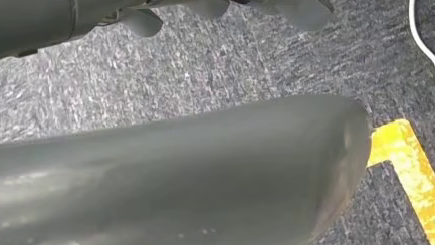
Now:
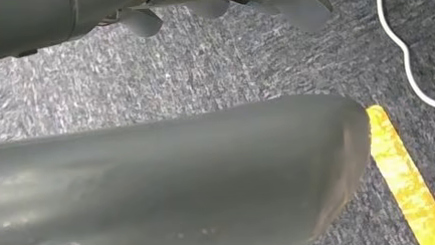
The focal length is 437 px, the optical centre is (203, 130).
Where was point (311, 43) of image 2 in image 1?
[338, 51]
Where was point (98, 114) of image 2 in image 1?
[114, 111]
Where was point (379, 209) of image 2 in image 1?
[400, 226]
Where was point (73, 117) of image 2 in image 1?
[88, 113]
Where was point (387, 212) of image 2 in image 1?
[408, 230]
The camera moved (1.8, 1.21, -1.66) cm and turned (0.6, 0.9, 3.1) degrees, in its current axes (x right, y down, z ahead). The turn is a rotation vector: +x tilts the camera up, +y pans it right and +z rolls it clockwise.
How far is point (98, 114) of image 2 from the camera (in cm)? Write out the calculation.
Match in image 1: (114, 111)
Lens distortion: small
Corrected for the turn = (114, 111) rotated by (-0.6, -0.9, -3.1) degrees = (106, 121)
Parallax in x = 106 - 98 = 8 px, too small to triangulate
Estimated depth ≈ 83.5 cm
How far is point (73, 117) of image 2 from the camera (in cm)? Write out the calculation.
Match in image 1: (88, 113)
Lens distortion: small
Corrected for the turn = (88, 113) rotated by (-0.6, -0.9, -3.1) degrees = (80, 124)
Parallax in x = 80 - 73 = 7 px, too small to triangulate
Estimated depth ≈ 85.9 cm
